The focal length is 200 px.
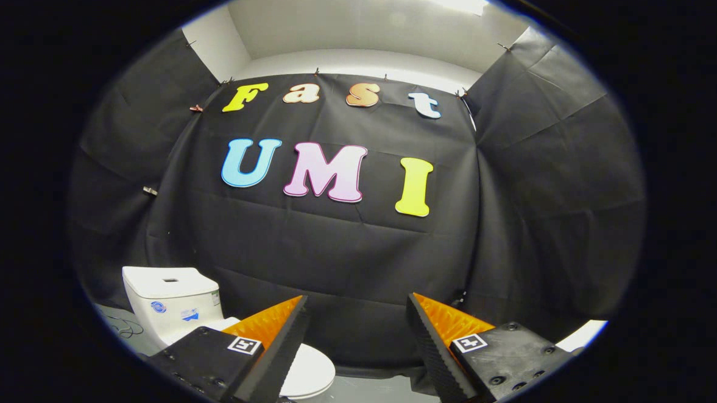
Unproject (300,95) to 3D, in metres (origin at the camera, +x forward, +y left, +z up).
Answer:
(1.114, 0.382, 0.817)

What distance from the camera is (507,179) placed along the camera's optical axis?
0.781 metres

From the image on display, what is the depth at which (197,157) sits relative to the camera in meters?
0.918

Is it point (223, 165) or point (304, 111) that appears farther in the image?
point (304, 111)

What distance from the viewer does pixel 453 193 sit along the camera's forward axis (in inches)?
35.56

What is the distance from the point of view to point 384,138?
39.20 inches

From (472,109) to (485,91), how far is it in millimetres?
206

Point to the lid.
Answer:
(308, 371)

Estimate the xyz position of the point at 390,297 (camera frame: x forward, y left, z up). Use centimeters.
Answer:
(72.9, -13.4, -45.6)

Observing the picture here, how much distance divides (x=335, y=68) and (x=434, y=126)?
98.6cm

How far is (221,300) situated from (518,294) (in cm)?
134.3

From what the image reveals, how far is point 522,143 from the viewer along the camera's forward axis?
2.226 feet

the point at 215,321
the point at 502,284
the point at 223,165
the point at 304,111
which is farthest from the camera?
the point at 304,111

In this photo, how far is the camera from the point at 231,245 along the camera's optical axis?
2.554 feet

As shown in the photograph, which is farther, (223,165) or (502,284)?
(223,165)

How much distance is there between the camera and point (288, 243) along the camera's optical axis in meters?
0.798

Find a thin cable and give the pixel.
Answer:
(125, 332)

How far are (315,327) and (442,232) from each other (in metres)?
0.742

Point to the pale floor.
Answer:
[367, 400]

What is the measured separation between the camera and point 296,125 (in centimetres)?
101.6
